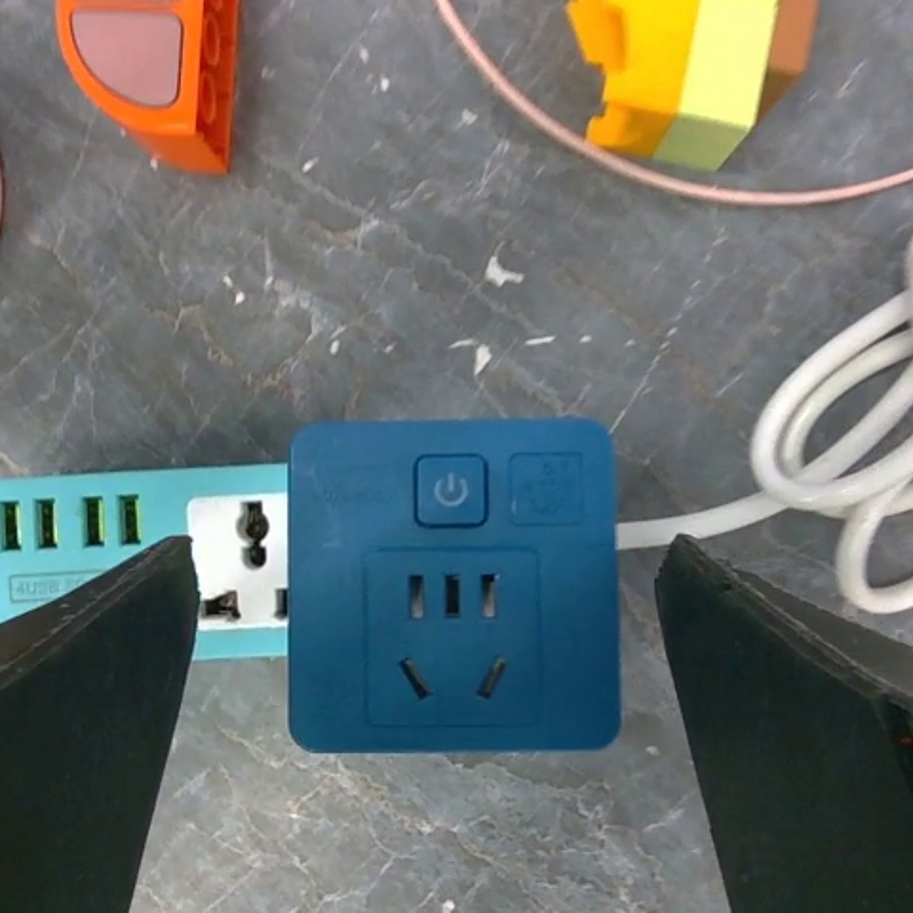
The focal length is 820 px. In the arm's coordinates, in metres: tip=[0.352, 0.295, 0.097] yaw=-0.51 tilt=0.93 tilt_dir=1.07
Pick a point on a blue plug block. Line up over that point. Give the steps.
Blue plug block: at (451, 581)
Where the gripper would land: (426, 551)
Gap right in the image ≈ 0.005 m
Gap up in the image ≈ -0.005 m
Image right, in the arm's axes = (cos(yaw), sin(yaw)) = (cos(-0.51), sin(-0.51)) = (0.873, -0.488)
Image up, in the arm's axes = (-sin(yaw), cos(yaw)) = (0.488, 0.873)
Move = gap right × image right + gap up × image up = 0.005 × (0.873, -0.488) + (-0.005) × (0.488, 0.873) = (0.002, -0.007) m
New position = tip + move = (0.352, 0.295) + (0.002, -0.007) = (0.354, 0.288) m
Length of the move = √(0.002² + (-0.007)²) = 0.007 m
Lined up to begin with (within 0.02 m)? 0.007 < 0.02, so yes
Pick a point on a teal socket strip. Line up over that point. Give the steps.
Teal socket strip: at (71, 543)
Where the gripper would land: (426, 551)
Gap right in the image ≈ -0.090 m
Gap up in the image ≈ -0.002 m
Image right, in the arm's axes = (cos(yaw), sin(yaw)) = (cos(-0.51), sin(-0.51)) = (0.873, -0.488)
Image up, in the arm's axes = (-sin(yaw), cos(yaw)) = (0.488, 0.873)
Move = gap right × image right + gap up × image up = -0.090 × (0.873, -0.488) + (-0.002) × (0.488, 0.873) = (-0.080, 0.042) m
New position = tip + move = (0.352, 0.295) + (-0.080, 0.042) = (0.272, 0.337) m
Length of the move = √((-0.080)² + 0.042²) = 0.090 m
Lined up to begin with (within 0.02 m)? 0.090 ≥ 0.02, so no
